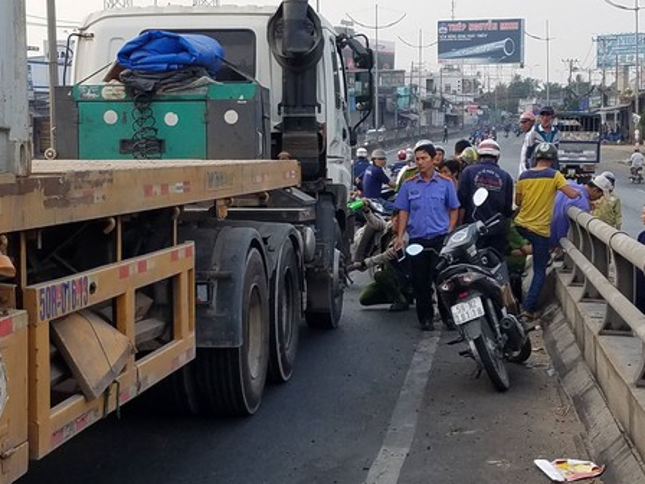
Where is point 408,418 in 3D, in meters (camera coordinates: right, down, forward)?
(0.56, 1.15, 7.19)

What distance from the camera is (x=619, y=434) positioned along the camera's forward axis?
5.75 meters

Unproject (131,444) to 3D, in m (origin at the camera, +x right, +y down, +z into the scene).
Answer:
(-1.13, 1.20, 6.66)

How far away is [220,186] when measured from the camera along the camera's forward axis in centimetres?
656

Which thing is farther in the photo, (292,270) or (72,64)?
(72,64)

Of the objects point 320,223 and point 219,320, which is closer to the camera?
point 219,320

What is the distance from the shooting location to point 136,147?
9132mm

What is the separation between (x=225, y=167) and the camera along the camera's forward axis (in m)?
6.69

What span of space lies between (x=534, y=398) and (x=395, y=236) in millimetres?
3331

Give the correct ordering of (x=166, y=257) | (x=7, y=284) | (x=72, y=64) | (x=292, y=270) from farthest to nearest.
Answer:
1. (x=72, y=64)
2. (x=292, y=270)
3. (x=166, y=257)
4. (x=7, y=284)

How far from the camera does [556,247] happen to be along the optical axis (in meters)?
10.7

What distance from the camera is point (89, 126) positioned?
921 centimetres

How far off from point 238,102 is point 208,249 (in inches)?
103

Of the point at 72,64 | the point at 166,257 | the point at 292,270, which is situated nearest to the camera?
the point at 166,257

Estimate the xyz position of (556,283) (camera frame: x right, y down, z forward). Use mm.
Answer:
(2255, 396, 10598)

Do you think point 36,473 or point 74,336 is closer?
point 74,336

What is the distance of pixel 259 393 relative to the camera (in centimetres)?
747

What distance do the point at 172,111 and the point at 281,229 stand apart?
1619mm

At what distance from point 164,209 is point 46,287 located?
167 centimetres

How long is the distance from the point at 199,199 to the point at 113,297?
4.31 ft

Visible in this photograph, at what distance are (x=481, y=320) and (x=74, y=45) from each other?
16.5ft

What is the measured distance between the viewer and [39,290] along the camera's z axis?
4050 millimetres

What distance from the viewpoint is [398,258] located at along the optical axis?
10.4 meters
